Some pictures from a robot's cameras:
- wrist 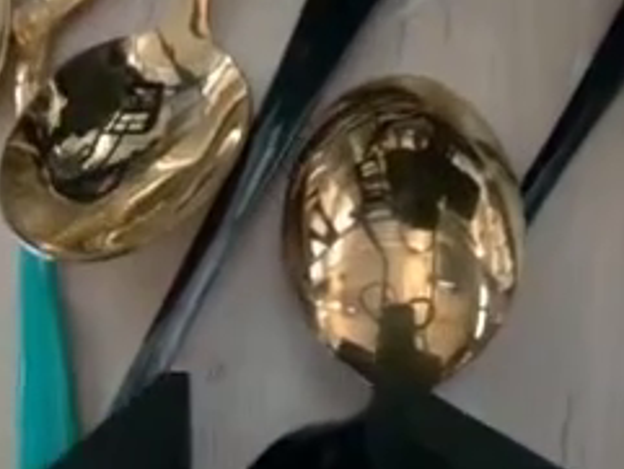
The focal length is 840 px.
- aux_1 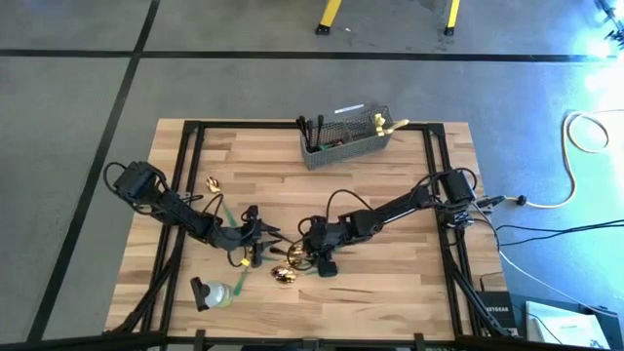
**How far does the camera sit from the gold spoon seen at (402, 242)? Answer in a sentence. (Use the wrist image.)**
As far as I can tell, the gold spoon seen at (402, 242) is 110 millimetres from the camera.

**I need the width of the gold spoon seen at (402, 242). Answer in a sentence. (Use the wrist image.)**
Edge to edge, the gold spoon seen at (402, 242) spans 35 millimetres.

